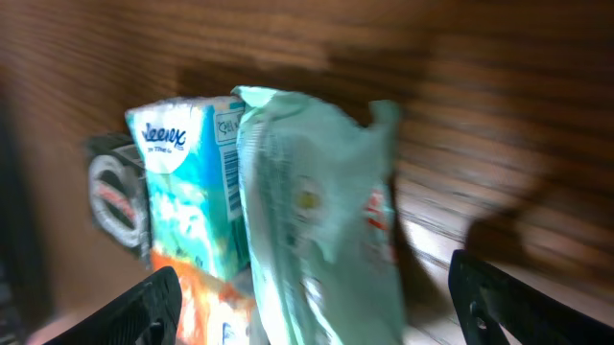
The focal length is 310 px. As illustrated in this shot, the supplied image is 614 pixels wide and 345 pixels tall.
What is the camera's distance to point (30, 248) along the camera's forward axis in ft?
1.228

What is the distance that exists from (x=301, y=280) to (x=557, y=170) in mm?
80

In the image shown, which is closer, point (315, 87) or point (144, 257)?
point (315, 87)

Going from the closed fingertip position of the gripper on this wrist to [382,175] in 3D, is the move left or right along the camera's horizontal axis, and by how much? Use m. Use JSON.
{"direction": "right", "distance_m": 0.027}

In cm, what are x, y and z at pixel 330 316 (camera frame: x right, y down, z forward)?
(0.9, 4.7, 10.1)

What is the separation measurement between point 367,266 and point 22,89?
0.342m

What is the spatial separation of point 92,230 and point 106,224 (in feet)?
0.338

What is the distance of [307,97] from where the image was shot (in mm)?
110

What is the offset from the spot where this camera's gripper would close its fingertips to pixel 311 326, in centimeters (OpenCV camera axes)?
(0.3, 1.7, 0.9)

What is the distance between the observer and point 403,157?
0.104 metres

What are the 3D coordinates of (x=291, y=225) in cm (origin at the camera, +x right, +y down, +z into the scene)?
(-0.4, 1.8, 10.4)

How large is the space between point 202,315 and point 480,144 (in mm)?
135

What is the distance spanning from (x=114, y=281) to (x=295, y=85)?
0.262 meters

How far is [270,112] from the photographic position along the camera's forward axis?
10.4 cm

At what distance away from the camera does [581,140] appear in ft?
0.254

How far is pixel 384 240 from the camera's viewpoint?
10.8cm

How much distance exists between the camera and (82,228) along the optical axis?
285 millimetres

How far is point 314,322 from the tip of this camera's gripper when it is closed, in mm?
18

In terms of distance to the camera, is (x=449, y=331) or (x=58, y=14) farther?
(x=58, y=14)

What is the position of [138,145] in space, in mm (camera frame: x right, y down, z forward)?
(-73, -12, 138)

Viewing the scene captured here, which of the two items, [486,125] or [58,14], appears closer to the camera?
[486,125]

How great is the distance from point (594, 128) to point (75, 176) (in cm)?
32.7

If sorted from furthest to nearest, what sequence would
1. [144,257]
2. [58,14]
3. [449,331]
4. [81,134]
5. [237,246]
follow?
[81,134]
[58,14]
[144,257]
[237,246]
[449,331]

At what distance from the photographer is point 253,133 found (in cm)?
10.4

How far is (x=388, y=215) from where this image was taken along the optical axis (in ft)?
0.356

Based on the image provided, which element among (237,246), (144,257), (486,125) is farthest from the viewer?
(144,257)

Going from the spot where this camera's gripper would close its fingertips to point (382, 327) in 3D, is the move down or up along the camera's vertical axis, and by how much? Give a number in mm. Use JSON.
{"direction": "down", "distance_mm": 18}
